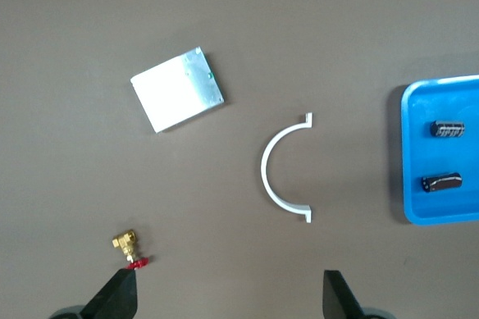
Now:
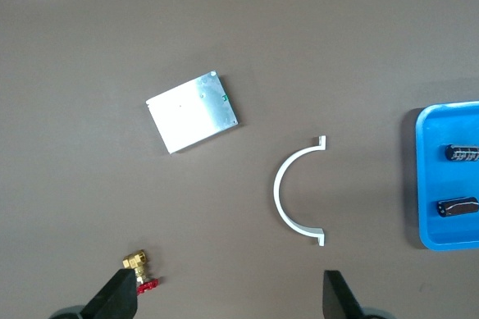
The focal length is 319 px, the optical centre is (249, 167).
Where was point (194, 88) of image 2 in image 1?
[179, 66]
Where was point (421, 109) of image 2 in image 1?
[407, 85]
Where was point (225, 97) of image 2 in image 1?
[210, 75]
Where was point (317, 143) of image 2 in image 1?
[304, 121]
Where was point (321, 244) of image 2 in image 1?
[309, 221]
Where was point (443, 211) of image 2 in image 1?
[427, 186]
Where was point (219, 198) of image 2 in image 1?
[207, 176]
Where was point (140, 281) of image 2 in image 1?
[130, 260]
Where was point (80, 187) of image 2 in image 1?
[67, 168]
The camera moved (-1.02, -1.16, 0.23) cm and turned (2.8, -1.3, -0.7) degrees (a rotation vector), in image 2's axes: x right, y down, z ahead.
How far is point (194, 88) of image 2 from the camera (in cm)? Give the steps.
Same point in image 1: (179, 66)
Lens distortion: small
With the camera's turn undone = (179, 66) rotated by (-2.8, 1.3, 0.7) degrees = (189, 83)
Shift in x = 189 - 194 = -5 px, too small to triangulate
Depth by eye: about 53.7 cm
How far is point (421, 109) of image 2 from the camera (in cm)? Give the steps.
Same point in image 1: (407, 85)
Lens distortion: small
With the camera's turn undone = (407, 85) rotated by (-2.8, 1.3, 0.7) degrees = (415, 103)
Shift in x = 415 - 421 = -6 px, too small to triangulate
Depth by eye: about 57.7 cm
